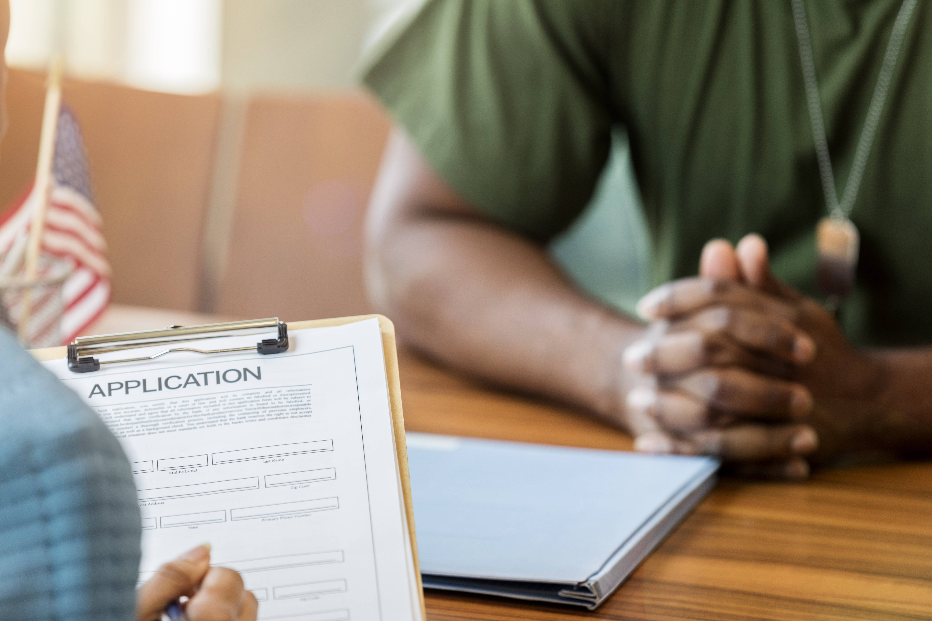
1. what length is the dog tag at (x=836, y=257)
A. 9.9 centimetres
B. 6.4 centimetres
B.
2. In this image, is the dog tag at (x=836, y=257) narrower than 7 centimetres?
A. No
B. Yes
B.
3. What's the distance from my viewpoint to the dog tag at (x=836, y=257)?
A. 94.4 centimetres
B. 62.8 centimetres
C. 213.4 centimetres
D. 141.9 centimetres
A.
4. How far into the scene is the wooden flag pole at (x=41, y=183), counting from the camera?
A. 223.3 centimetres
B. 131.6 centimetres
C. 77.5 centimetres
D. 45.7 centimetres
C.
